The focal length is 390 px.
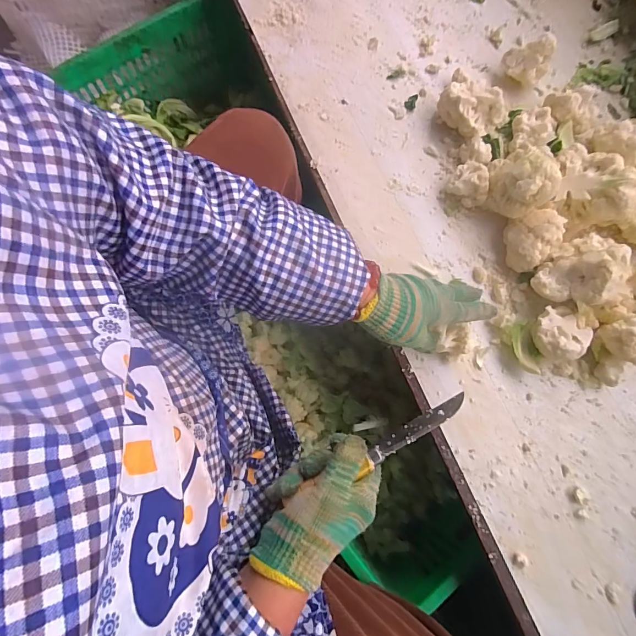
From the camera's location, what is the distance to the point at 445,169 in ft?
1.841

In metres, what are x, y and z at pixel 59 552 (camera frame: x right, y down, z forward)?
(-0.082, 0.075, 0.125)

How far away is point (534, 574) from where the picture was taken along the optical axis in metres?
0.427

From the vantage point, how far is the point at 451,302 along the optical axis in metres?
0.415

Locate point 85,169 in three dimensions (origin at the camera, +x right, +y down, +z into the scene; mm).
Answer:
(-129, -82, 217)

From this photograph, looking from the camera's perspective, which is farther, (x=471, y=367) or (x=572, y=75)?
(x=572, y=75)

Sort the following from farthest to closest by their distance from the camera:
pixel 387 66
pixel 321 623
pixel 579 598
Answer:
pixel 387 66, pixel 579 598, pixel 321 623

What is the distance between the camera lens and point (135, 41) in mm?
709

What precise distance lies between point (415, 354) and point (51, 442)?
412 mm

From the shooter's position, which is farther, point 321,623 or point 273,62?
point 273,62

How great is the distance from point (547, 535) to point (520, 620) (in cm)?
9.1

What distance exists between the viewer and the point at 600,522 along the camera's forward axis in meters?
0.439

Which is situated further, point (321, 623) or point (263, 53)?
point (263, 53)

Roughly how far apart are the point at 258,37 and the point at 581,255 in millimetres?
575

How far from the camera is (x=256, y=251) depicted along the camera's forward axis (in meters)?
0.309

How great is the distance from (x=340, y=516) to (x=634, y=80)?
762mm

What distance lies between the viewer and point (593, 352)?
0.474 m

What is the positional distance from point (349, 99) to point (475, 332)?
0.391 metres

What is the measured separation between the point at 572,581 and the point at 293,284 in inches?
17.38

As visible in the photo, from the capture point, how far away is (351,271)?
0.344 metres

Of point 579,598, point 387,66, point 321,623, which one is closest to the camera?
point 321,623

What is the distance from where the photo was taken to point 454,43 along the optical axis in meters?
0.626

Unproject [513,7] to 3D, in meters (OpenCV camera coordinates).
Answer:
(0.321, -0.511, 0.647)
